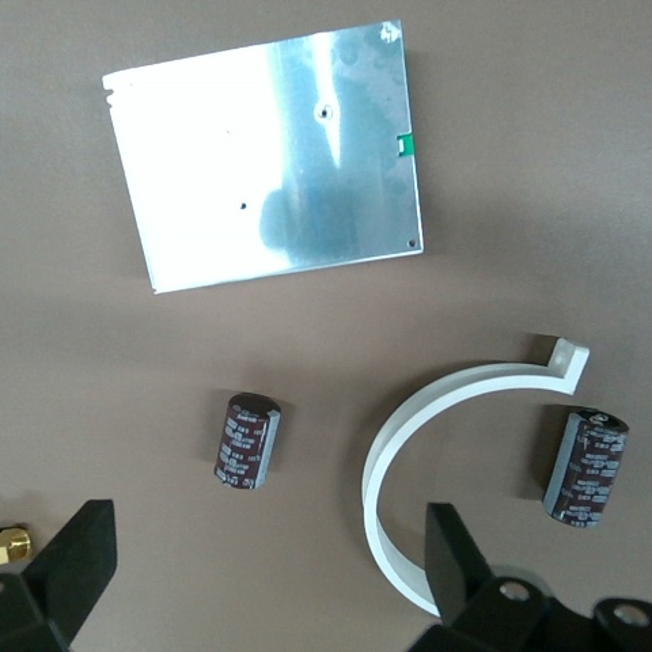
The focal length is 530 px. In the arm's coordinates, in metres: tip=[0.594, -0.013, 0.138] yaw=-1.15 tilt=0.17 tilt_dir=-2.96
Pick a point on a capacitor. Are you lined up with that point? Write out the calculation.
Capacitor: at (592, 440)
Going straight down, the gripper lands at: (294, 377)
Offset right in the picture ≈ 0.161 m
Offset up in the picture ≈ -0.028 m
Picture right, in the arm's axes = (cos(yaw), sin(yaw)) = (cos(-1.15), sin(-1.15)) = (0.408, -0.913)
Picture up, in the arm's axes = (-sin(yaw), cos(yaw)) = (0.913, 0.408)
Move = offset right * picture right + offset up * picture up = 0.161 * (0.408, -0.913) + (-0.028) * (0.913, 0.408) = (0.040, -0.158) m
New position = tip + move = (0.594, -0.013) + (0.040, -0.158) = (0.634, -0.171) m
Length of the move = sqrt(0.040^2 + (-0.158)^2) = 0.163 m
Lined up (within 0.02 m)? 0.163 >= 0.02, so no
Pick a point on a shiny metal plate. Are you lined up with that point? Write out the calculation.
Shiny metal plate: at (266, 155)
Going straight down, the gripper lands at: (294, 377)
Offset right in the picture ≈ -0.006 m
Offset up in the picture ≈ 0.119 m
Picture right, in the arm's axes = (cos(yaw), sin(yaw)) = (cos(-1.15), sin(-1.15)) = (0.408, -0.913)
Picture up, in the arm's axes = (-sin(yaw), cos(yaw)) = (0.913, 0.408)
Move = offset right * picture right + offset up * picture up = -0.006 * (0.408, -0.913) + 0.119 * (0.913, 0.408) = (0.106, 0.054) m
New position = tip + move = (0.594, -0.013) + (0.106, 0.054) = (0.700, 0.041) m
Length of the move = sqrt(0.106^2 + 0.054^2) = 0.119 m
Lined up (within 0.02 m)? 0.119 >= 0.02, so no
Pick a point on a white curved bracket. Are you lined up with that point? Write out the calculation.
White curved bracket: at (560, 376)
Going straight down, the gripper lands at: (294, 377)
Offset right in the picture ≈ 0.141 m
Offset up in the picture ≈ 0.007 m
Picture right, in the arm's axes = (cos(yaw), sin(yaw)) = (cos(-1.15), sin(-1.15)) = (0.408, -0.913)
Picture up, in the arm's axes = (-sin(yaw), cos(yaw)) = (0.913, 0.408)
Move = offset right * picture right + offset up * picture up = 0.141 * (0.408, -0.913) + 0.007 * (0.913, 0.408) = (0.064, -0.126) m
New position = tip + move = (0.594, -0.013) + (0.064, -0.126) = (0.658, -0.139) m
Length of the move = sqrt(0.064^2 + (-0.126)^2) = 0.141 m
Lined up (within 0.02 m)? 0.141 >= 0.02, so no
